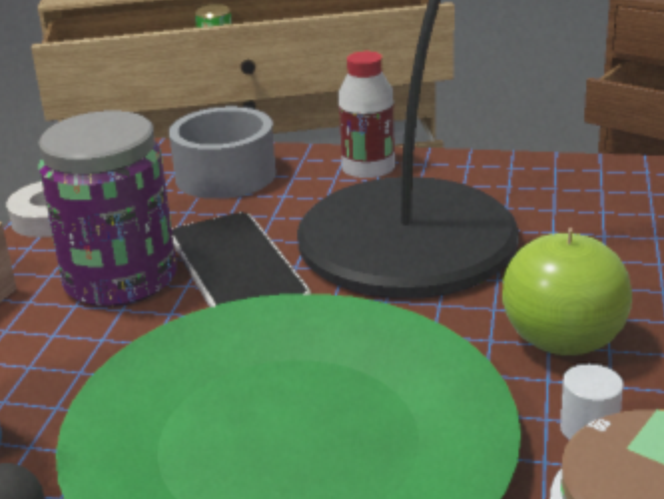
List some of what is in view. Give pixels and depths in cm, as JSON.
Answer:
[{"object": "plate", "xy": [288, 448], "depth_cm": 60.7}]

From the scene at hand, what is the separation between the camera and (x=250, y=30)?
175.7cm

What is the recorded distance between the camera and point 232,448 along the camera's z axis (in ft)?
1.996

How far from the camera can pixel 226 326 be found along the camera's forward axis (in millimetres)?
699

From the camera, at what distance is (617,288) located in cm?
64.3

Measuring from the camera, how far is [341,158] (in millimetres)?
929

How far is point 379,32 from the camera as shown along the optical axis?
5.876 ft

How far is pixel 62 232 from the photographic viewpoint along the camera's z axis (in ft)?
2.378
